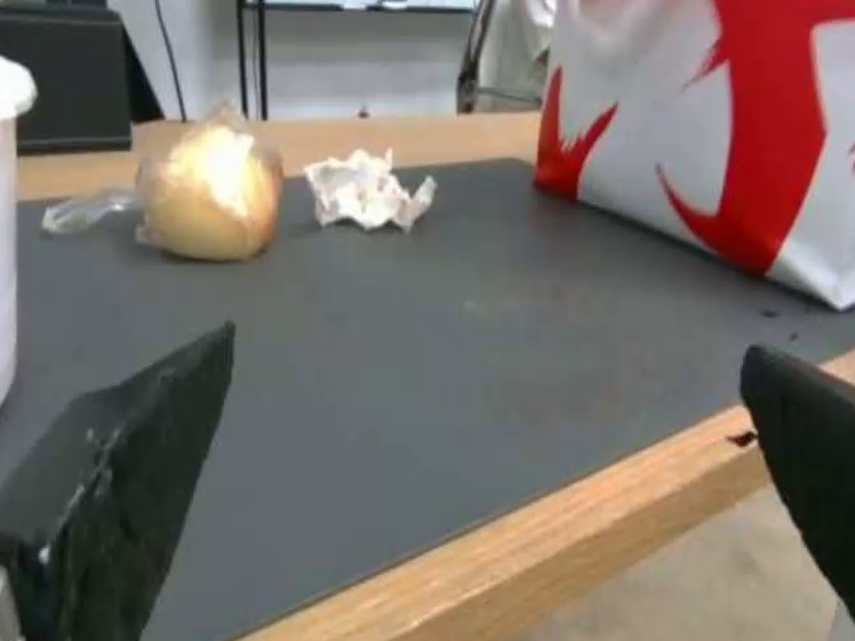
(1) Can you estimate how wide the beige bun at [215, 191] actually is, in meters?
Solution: 0.078 m
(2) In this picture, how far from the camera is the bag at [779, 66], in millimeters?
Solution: 363 mm
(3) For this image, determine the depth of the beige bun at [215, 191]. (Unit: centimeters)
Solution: 36.7 cm
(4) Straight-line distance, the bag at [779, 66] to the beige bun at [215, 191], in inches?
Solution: 13.3 in
